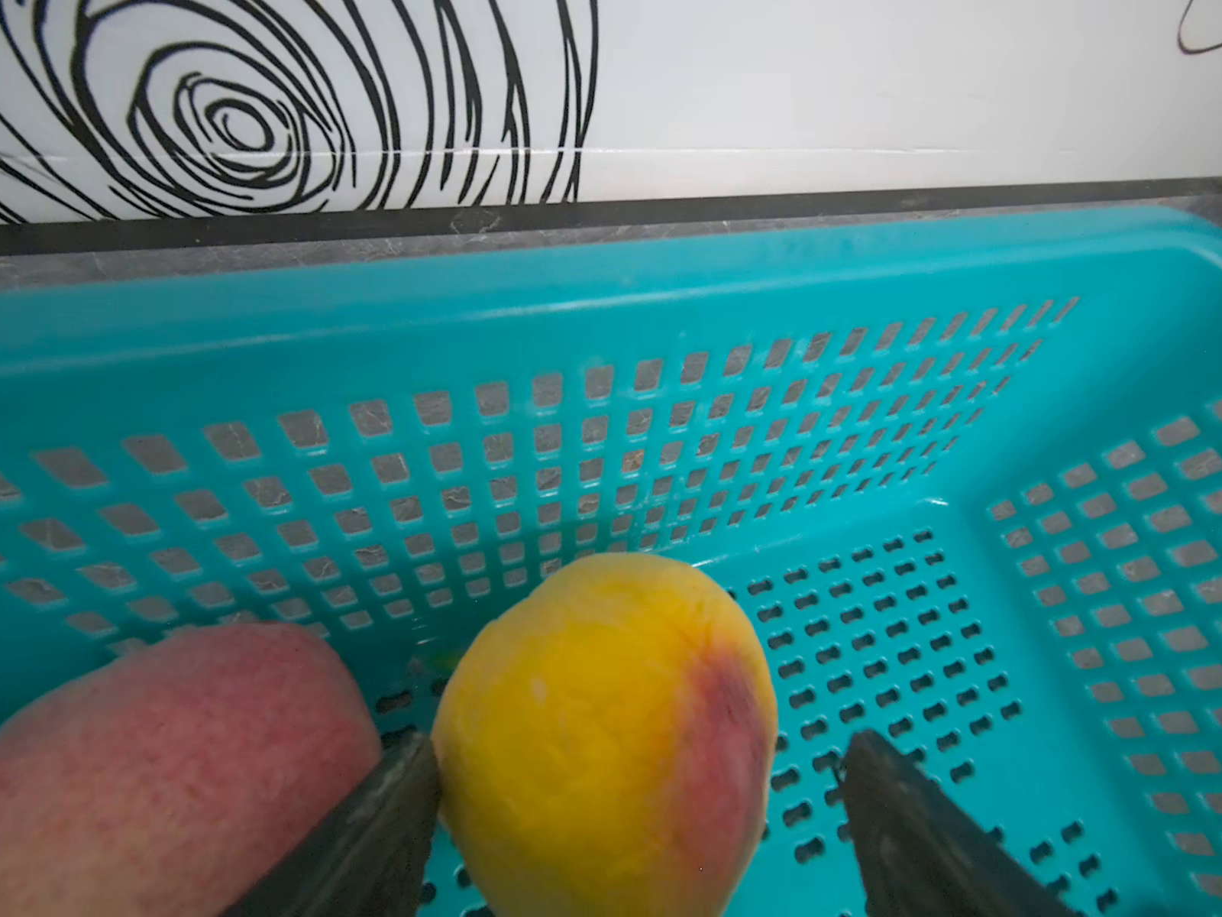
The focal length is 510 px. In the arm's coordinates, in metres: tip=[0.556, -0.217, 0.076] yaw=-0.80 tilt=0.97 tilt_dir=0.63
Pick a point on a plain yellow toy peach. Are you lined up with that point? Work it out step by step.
Plain yellow toy peach: pixel (606, 724)
Where the gripper would land if lowered vertically: (639, 754)
Error right in the picture ≈ -0.009 m
Error up in the picture ≈ 0.004 m
Picture right, in the arm's axes = (cos(yaw), sin(yaw)) = (cos(-0.80), sin(-0.80)) = (0.697, -0.717)
Picture up, in the arm's axes = (-sin(yaw), cos(yaw)) = (0.717, 0.697)
Move = error right * picture right + error up * picture up = -0.009 * (0.697, -0.717) + 0.004 * (0.717, 0.697) = (-0.003, 0.009) m
Goal = tip + move = (0.556, -0.217) + (-0.003, 0.009) = (0.553, -0.208) m
Length of the move = sqrt((-0.003)^2 + 0.009^2) = 0.009 m
Lined up (within 0.02 m)? 0.009 < 0.02, so yes
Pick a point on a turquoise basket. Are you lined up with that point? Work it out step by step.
Turquoise basket: pixel (1007, 447)
Where the gripper would land if lowered vertically: (639, 754)
Error right in the picture ≈ 0.144 m
Error up in the picture ≈ 0.094 m
Picture right, in the arm's axes = (cos(yaw), sin(yaw)) = (cos(-0.80), sin(-0.80)) = (0.697, -0.717)
Picture up, in the arm's axes = (-sin(yaw), cos(yaw)) = (0.717, 0.697)
Move = error right * picture right + error up * picture up = 0.144 * (0.697, -0.717) + 0.094 * (0.717, 0.697) = (0.168, -0.038) m
Goal = tip + move = (0.556, -0.217) + (0.168, -0.038) = (0.724, -0.255) m
Length of the move = sqrt(0.168^2 + (-0.038)^2) = 0.172 m
Lined up (within 0.02 m)? 0.172 >= 0.02, so no
